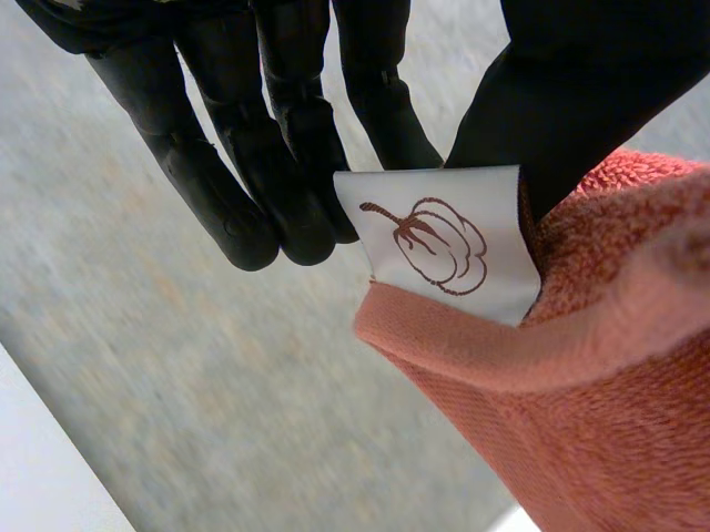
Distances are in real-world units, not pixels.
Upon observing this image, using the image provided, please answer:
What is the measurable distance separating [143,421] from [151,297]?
17.2 cm

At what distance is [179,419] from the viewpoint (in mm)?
606

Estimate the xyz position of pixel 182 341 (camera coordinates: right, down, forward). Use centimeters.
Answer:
(-24.5, 10.2, 61.3)

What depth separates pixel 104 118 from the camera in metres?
0.616

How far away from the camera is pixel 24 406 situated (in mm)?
575

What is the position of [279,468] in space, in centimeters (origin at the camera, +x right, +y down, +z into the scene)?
(-11.0, 28.4, 61.9)

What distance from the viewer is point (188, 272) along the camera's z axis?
619 millimetres

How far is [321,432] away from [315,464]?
0.046 m

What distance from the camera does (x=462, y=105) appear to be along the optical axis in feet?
2.363

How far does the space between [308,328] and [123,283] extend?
0.879 ft

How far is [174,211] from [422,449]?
506 millimetres

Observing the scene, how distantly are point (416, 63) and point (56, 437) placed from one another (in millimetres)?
768

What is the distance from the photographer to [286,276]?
63.5cm

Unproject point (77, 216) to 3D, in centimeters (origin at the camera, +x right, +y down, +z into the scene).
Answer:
(-39.2, -7.5, 60.7)

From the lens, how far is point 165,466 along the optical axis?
1.967ft

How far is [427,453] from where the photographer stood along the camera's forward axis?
65.5cm

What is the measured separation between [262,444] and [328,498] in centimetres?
12.5

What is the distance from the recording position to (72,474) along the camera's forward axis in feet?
1.885
